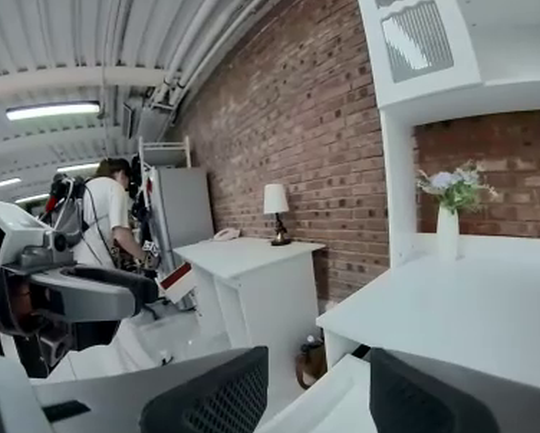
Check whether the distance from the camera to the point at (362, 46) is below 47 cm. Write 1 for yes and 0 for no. 0
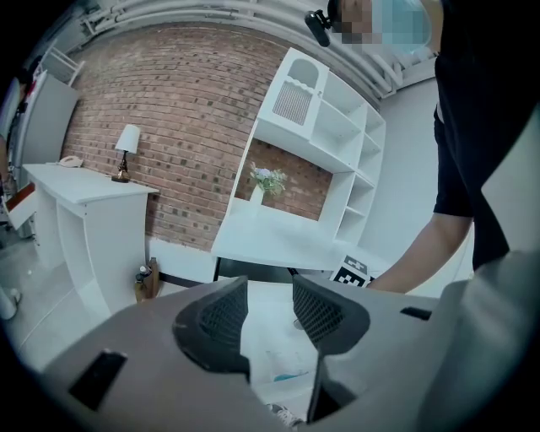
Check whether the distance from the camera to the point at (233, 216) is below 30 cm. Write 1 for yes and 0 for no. 0
